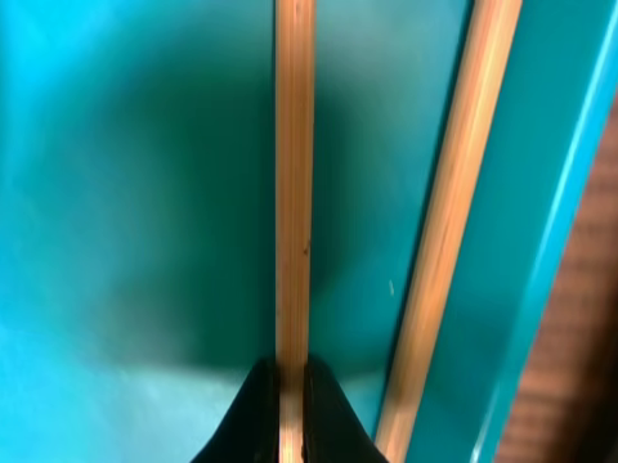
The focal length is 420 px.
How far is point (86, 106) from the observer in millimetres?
78

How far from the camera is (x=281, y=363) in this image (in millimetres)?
89

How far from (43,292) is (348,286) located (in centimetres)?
6.6

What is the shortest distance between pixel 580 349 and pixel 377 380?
4.9 cm

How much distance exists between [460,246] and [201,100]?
58 millimetres

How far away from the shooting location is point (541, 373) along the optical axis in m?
0.103

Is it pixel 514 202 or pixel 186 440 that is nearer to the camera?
pixel 514 202

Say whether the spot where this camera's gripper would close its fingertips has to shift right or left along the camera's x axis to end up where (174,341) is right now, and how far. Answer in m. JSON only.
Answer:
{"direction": "left", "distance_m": 0.025}

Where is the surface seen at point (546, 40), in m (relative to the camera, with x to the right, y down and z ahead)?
(0.040, -0.032, 0.071)

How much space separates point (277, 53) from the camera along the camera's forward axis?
0.075 meters

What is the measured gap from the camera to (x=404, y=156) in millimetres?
83

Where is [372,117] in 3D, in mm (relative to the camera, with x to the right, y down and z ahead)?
(12, -22, 81)

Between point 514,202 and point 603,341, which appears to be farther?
point 603,341

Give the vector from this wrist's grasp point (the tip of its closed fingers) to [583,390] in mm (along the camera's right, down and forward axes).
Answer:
(72, 5, 10)

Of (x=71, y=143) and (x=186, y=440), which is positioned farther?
(x=186, y=440)

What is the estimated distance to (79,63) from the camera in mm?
76

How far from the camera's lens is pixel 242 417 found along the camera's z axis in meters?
0.066

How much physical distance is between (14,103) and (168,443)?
83mm

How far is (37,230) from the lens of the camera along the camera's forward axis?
0.084 m

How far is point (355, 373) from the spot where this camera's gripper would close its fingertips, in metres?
0.015

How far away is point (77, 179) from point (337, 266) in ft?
0.184

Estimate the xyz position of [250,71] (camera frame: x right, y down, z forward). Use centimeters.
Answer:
(-1.1, -3.0, 7.7)

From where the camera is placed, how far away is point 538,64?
0.237 feet

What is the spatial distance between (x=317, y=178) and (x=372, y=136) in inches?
0.52
